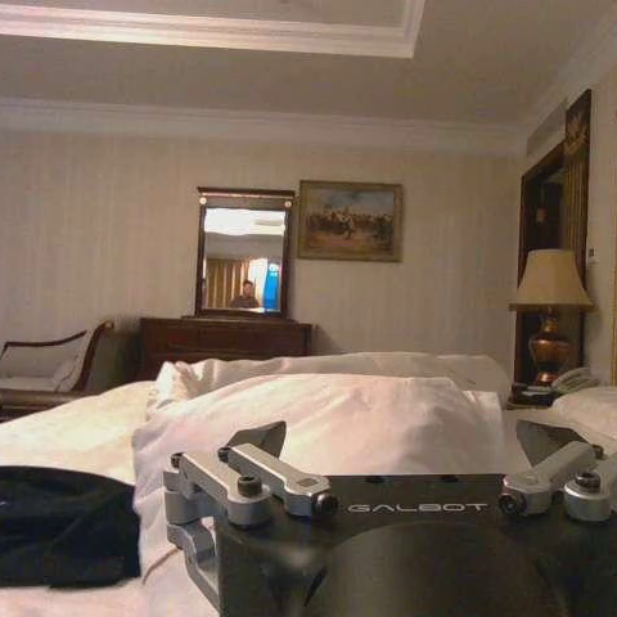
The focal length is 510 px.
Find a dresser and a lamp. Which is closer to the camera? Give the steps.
Dresser: pixel (190, 339), depth ≈ 322.7 cm
Lamp: pixel (550, 288), depth ≈ 243.3 cm
Depths: 243.3 < 322.7
Answer: lamp
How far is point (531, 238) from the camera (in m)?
3.62
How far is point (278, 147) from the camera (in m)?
3.70
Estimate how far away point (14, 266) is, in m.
3.62
